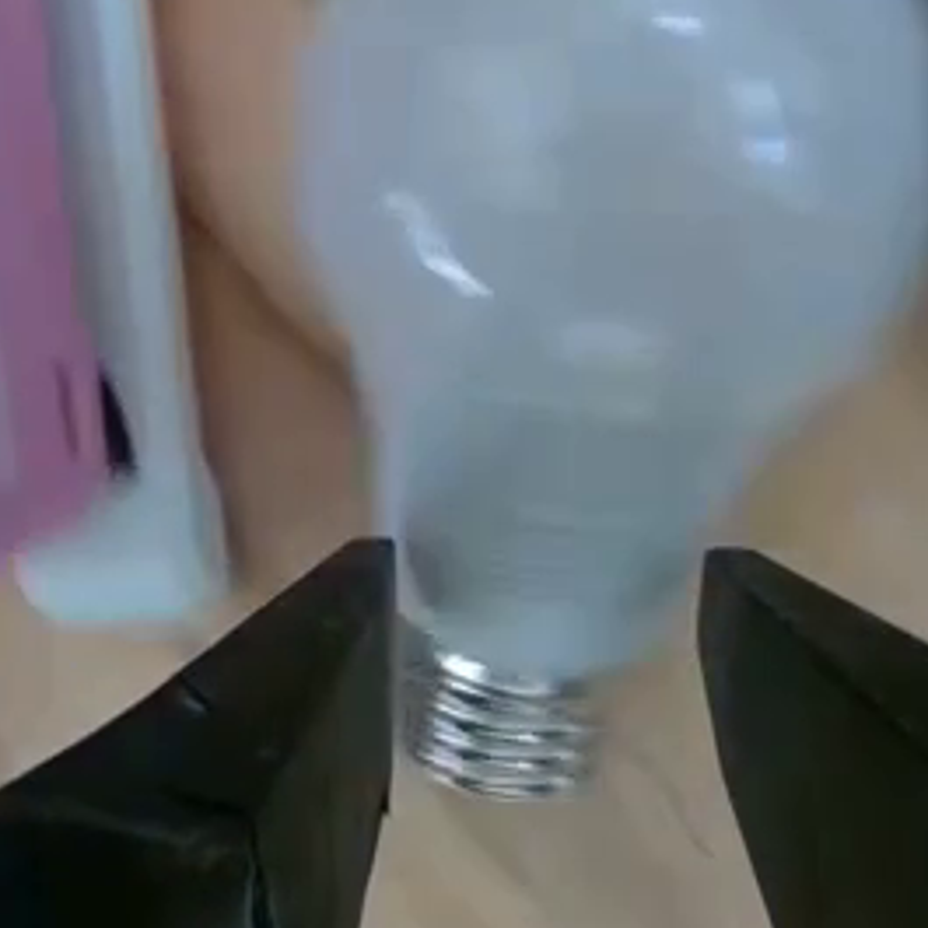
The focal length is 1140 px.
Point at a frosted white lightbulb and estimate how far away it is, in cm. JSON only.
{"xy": [635, 222], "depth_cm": 11.3}
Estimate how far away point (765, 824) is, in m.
0.09
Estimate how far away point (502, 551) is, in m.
0.13
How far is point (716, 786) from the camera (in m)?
0.14
